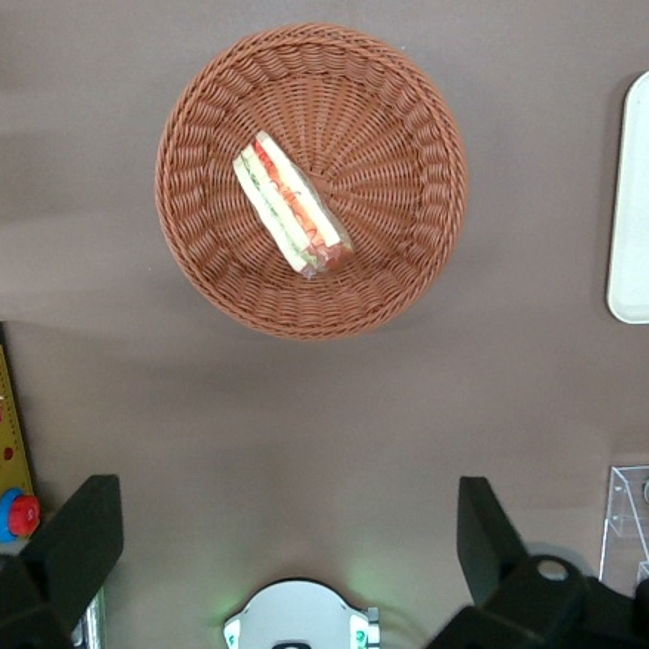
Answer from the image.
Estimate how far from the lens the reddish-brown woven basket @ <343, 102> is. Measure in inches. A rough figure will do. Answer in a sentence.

From the lens, the reddish-brown woven basket @ <343, 102> is about 22 in away.

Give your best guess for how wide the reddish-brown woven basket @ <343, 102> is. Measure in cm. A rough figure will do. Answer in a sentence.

The estimated width of the reddish-brown woven basket @ <343, 102> is 29 cm.

